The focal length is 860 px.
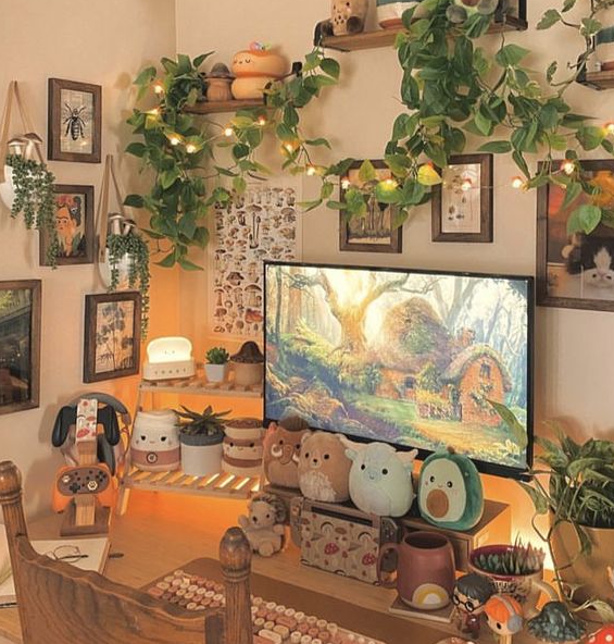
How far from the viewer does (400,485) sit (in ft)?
6.40

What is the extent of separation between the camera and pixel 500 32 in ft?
6.56

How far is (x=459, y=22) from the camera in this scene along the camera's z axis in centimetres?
189

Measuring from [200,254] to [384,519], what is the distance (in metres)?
1.14

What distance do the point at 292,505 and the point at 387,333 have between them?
1.58 feet

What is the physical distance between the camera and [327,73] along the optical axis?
2.22m

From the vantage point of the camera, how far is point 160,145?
8.17 ft

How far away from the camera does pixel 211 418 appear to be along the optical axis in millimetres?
2456

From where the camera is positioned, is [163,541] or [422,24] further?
[163,541]

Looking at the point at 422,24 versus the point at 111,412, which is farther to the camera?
the point at 111,412

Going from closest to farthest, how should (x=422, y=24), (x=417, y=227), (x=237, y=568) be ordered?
(x=237, y=568), (x=422, y=24), (x=417, y=227)

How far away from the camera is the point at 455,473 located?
1906mm

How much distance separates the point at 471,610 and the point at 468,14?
1.28 m

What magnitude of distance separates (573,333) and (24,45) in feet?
5.28

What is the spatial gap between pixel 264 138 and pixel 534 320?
1.03 m

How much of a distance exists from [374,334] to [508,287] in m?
0.39

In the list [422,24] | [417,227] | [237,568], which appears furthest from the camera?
[417,227]

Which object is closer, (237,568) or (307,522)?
(237,568)

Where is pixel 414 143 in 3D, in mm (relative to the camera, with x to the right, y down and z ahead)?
(258, -428, 2033)

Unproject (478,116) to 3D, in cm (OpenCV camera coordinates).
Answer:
(39, -46, 190)

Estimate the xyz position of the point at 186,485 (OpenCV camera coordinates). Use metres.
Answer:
(-0.33, 0.45, 2.37)

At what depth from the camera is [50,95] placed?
236 centimetres

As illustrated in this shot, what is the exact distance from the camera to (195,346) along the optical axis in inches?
110
